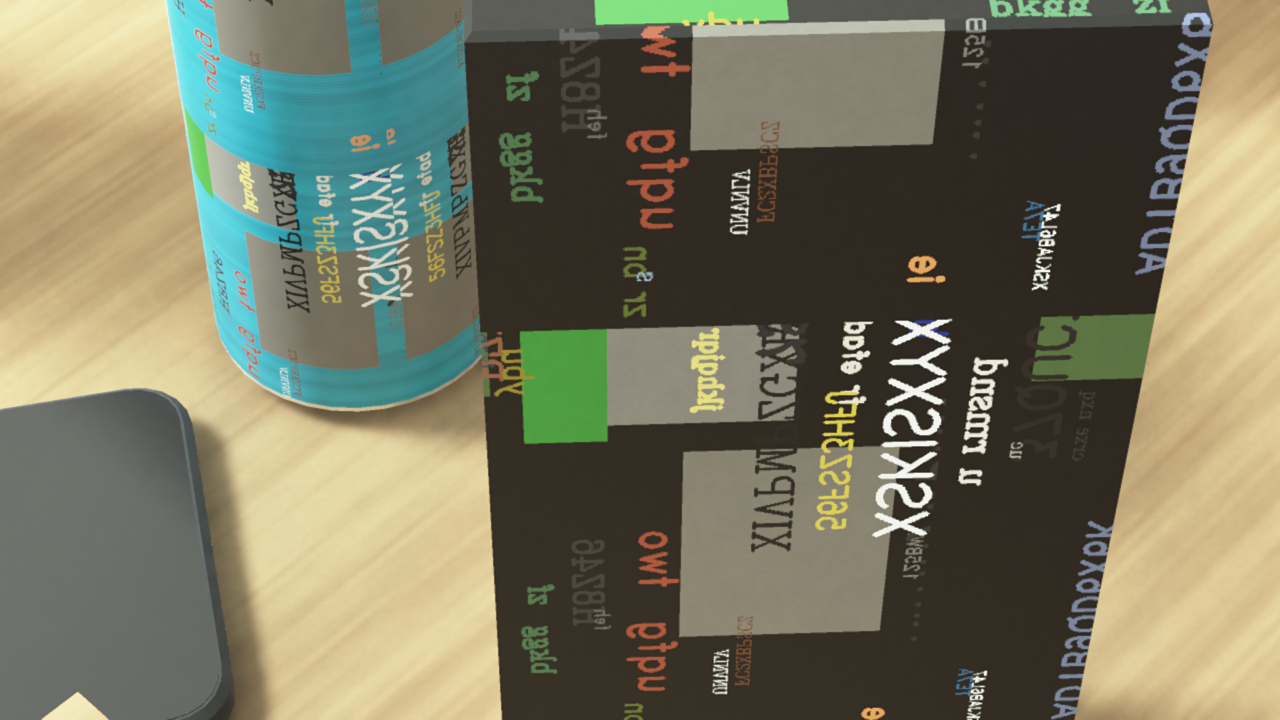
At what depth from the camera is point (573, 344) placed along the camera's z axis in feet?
1.049

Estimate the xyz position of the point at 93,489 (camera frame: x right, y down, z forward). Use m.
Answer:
(-0.094, 0.022, 0.501)

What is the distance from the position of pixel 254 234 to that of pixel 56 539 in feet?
0.202

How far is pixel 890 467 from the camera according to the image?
338mm

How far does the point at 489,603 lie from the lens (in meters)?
0.496

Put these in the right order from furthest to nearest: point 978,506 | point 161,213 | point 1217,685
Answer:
point 161,213 → point 1217,685 → point 978,506

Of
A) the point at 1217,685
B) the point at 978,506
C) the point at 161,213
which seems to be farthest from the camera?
the point at 161,213

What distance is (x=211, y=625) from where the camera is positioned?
48.2 cm

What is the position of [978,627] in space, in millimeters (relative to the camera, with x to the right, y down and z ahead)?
(42, 33, 362)

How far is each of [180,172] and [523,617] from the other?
231 millimetres

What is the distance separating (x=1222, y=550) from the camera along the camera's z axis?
50.4cm

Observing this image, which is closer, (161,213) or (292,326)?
(292,326)

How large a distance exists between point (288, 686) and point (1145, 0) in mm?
240

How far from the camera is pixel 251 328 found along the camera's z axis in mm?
511

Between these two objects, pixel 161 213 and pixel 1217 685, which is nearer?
pixel 1217 685

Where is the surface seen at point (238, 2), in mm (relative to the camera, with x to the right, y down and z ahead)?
(-62, -55, 450)

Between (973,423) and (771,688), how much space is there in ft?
0.181

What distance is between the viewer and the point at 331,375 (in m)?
0.512

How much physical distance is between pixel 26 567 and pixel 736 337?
208 mm

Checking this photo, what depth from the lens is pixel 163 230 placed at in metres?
0.554

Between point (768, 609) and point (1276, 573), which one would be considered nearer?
point (768, 609)

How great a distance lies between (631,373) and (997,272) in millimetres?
42

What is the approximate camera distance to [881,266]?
31.3 cm
